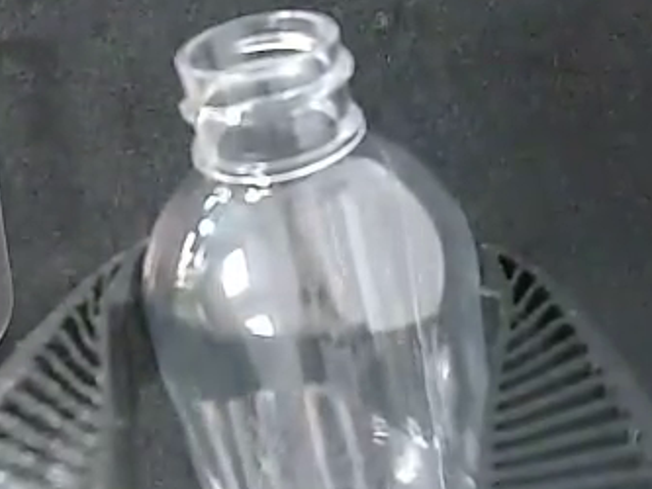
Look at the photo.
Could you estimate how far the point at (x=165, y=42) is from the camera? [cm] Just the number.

24.4

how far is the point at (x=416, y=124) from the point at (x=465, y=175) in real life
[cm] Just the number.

1.8

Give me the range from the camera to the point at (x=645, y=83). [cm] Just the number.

21.9

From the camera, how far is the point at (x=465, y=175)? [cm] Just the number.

22.4

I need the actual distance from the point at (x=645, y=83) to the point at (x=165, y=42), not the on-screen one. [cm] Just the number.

12.8

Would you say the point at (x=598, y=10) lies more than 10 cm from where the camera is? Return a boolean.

True

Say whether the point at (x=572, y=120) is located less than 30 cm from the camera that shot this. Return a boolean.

True

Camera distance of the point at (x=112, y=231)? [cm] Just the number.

23.8

